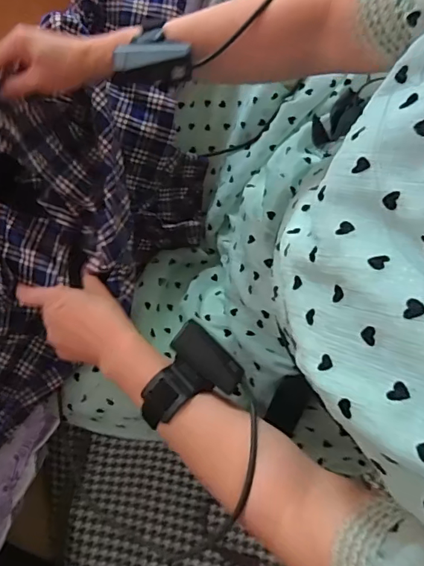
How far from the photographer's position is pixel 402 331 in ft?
0.792

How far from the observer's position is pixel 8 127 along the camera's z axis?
428mm

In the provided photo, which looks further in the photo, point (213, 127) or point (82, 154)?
point (213, 127)

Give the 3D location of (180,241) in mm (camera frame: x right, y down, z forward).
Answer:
(-50, -66, 640)

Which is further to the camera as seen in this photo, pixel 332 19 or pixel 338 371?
pixel 332 19

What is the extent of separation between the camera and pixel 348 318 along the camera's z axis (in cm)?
27.1

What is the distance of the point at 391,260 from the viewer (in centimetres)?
25.9

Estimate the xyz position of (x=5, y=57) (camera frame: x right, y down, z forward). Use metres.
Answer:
(-0.204, -0.224, 0.387)

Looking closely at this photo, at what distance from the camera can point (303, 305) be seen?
0.313 m

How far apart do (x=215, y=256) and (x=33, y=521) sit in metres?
0.751

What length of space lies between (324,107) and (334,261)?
34.5cm

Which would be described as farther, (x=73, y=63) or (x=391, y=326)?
(x=73, y=63)

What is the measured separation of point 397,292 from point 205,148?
487 millimetres

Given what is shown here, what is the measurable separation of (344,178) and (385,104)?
5.2 cm

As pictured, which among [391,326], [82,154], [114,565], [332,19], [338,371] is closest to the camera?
[391,326]

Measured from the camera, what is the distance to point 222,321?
1.930ft

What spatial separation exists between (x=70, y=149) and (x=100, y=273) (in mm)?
150

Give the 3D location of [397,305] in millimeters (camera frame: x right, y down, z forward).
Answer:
(87, 6, 243)

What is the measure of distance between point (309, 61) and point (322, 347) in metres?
0.259

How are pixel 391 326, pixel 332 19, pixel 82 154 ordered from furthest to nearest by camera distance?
1. pixel 82 154
2. pixel 332 19
3. pixel 391 326

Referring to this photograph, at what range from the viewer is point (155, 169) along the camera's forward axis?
0.594 meters

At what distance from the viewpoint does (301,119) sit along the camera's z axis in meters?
0.552

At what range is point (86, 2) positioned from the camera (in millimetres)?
523
